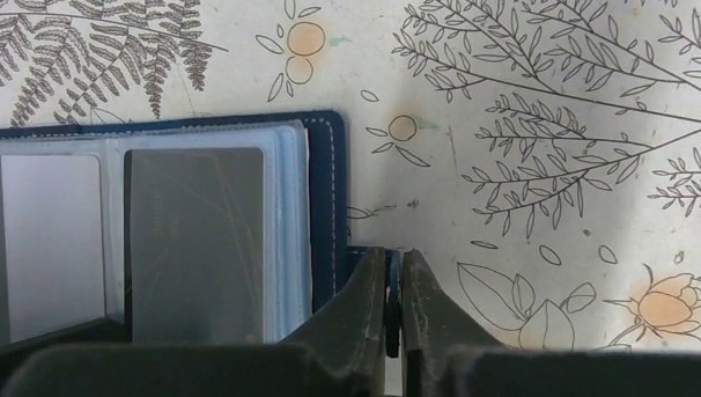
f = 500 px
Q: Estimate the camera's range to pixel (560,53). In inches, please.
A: 5.4
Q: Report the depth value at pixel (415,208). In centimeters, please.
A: 15.1
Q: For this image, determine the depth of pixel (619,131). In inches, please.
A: 5.2
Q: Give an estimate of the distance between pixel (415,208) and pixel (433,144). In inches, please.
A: 0.8
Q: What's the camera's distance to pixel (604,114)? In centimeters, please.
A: 13.3
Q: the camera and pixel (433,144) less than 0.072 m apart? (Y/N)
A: N.
